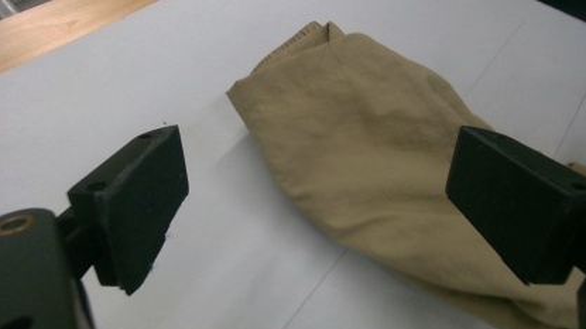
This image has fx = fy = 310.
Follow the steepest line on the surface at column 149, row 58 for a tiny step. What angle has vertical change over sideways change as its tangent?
0 degrees
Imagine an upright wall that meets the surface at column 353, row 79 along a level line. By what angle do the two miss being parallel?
55 degrees
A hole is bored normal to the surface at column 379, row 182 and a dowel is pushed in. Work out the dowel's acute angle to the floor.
83 degrees
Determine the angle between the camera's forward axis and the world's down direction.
31 degrees
